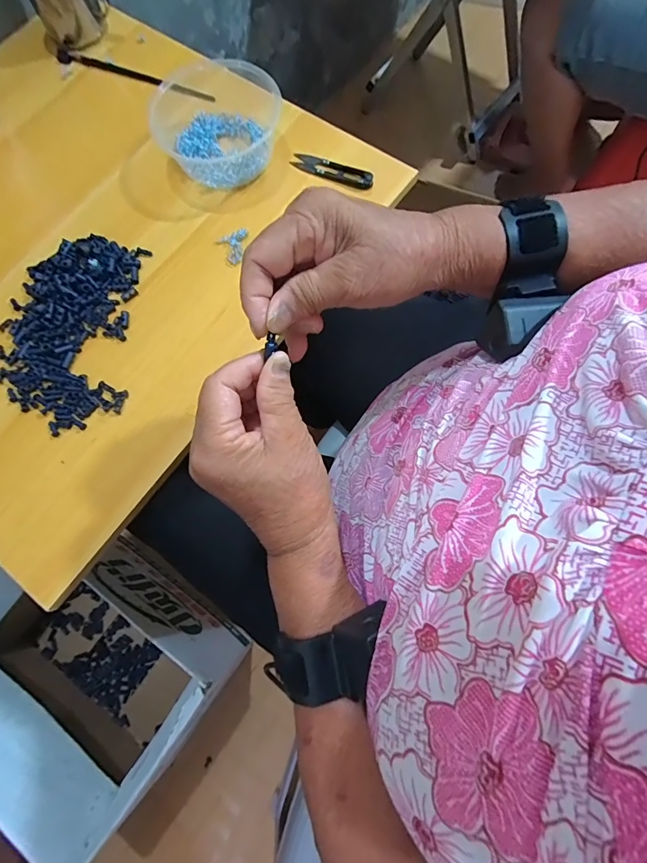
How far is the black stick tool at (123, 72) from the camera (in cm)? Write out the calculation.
Edge pixels: (56, 53), (213, 102)
Real span across the view ≈ 21.6 cm
Span in pixels = √((213 − 56)² + (102 − 53)²) = 164 px
Focal length ≈ 410 px
Distance = focal length × real span / span in pixels = 410 × 21.6 / 164 = 54.0 cm
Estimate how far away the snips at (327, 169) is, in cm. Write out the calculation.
Edge pixels: (292, 159), (373, 183)
Real span across the view ≈ 9.9 cm
Span in pixels = √((373 − 292)² + (183 − 159)²) = 84 px
Distance = focal length × real span / span in pixels = 410 × 9.9 / 84 = 48.3 cm
